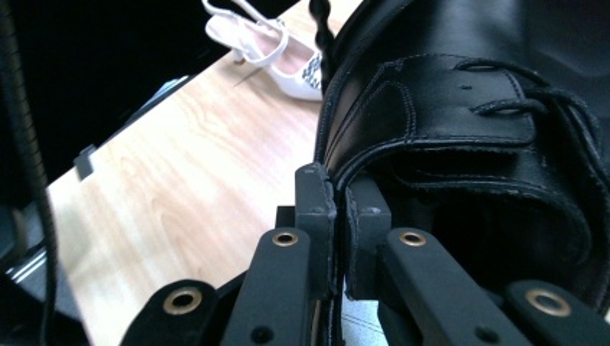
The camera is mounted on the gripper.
<question>How much further from the camera does the surface at (147, 101) appear to be than the shoe at (445, 92)?</question>
<answer>106.7 cm</answer>
<question>How much further from the camera does the surface at (158, 281) appear to be than the surface at (409, 270)?</question>
<answer>27.2 cm</answer>
<question>How much further from the camera does the surface at (64, 253) appear to be than the surface at (446, 108)?</question>
<answer>28.7 cm</answer>
<question>How much further from the camera does the surface at (171, 274) appear to be than the surface at (413, 137)?</question>
<answer>25.1 cm</answer>
